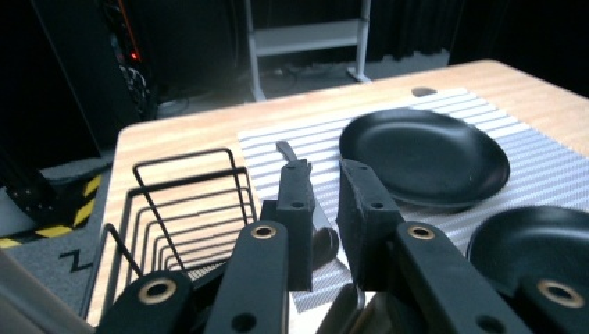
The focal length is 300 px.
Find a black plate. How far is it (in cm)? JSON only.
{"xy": [424, 152], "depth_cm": 42.0}
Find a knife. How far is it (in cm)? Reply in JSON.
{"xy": [286, 149], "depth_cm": 44.0}
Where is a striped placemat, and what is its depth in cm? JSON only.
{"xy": [542, 146], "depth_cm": 43.8}
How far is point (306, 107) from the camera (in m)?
0.543
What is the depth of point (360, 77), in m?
2.059
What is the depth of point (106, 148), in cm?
142.9
